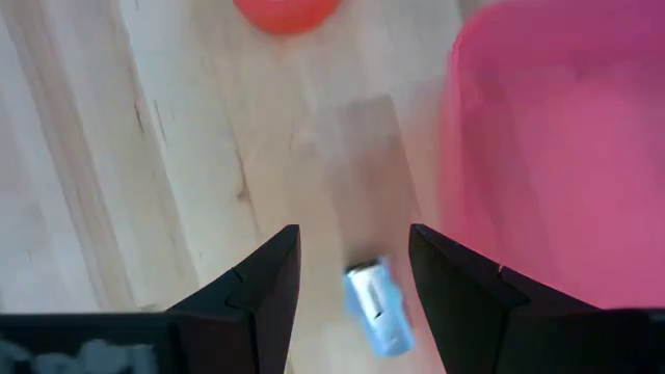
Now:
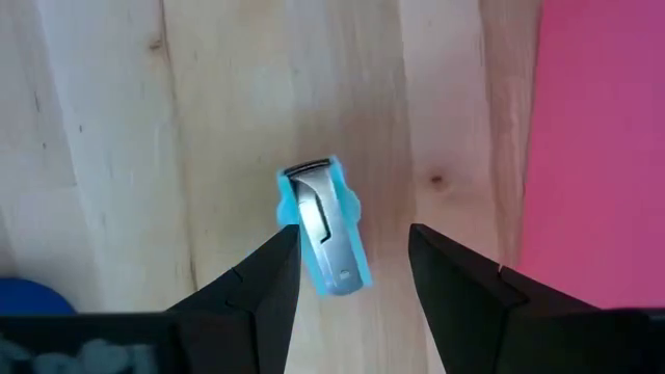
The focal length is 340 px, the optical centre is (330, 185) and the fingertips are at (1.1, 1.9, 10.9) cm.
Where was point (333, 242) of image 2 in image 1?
[384, 317]
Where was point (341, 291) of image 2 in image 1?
[392, 354]
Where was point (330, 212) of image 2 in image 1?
[381, 295]
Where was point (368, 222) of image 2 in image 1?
[408, 303]
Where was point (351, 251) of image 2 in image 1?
[398, 322]
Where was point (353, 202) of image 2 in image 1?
[393, 289]
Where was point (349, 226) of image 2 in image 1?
[393, 307]
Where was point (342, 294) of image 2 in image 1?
[394, 356]
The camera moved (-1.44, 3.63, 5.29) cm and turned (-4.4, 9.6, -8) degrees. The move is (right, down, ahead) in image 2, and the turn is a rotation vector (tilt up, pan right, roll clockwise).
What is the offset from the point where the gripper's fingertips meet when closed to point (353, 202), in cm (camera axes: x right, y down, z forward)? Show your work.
Match in image 1: (393, 289)
Lens distortion: small
Corrected for the turn = (393, 289) rotated by (4.4, -9.6, 8) degrees = (322, 263)
Parallax in y = 263 - 202 = 61 px
Pixels from centre = 263 - 185 = 78 px
Depth = (focal length * move down - pixels from centre * move ahead) / parallax = (340 * 3.63 - 78 * 5.29) / 61 = (1234.2 - 412.62) / 61 = 821.58 / 61 = 13.5 cm
Right of the camera = (x - centre x) * depth / focal length = (353 - 330) * 13.5 / 340 = 0.9 cm
Down from the camera = (y - centre y) * depth / focal length = (202 - 185) * 13.5 / 340 = 0.7 cm
From the fingertips = (right, down, depth) - fingertips = (0.9, 0.7, 13.5) - (1.1, 1.9, 10.9) = (-0.2, -1.2, 2.6) cm
Is that point where the fingertips would close? no
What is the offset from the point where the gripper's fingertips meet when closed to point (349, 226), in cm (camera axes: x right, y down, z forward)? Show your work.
Match in image 1: (393, 307)
Lens distortion: small
Corrected for the turn = (393, 307) rotated by (4.4, -9.6, 8) degrees = (320, 280)
Parallax in y = 280 - 226 = 54 px
Pixels from centre = 280 - 185 = 95 px
Depth = (focal length * move down - pixels from centre * move ahead) / parallax = (340 * 3.63 - 95 * 5.29) / 54 = (1234.2 - 502.55) / 54 = 731.65 / 54 = 13.5 cm
Right of the camera = (x - centre x) * depth / focal length = (349 - 330) * 13.5 / 340 = 0.8 cm
Down from the camera = (y - centre y) * depth / focal length = (226 - 185) * 13.5 / 340 = 1.6 cm
From the fingertips = (right, down, depth) - fingertips = (0.8, 1.6, 13.5) - (1.1, 1.9, 10.9) = (-0.3, -0.3, 2.6) cm
Is that point where the fingertips would close? no
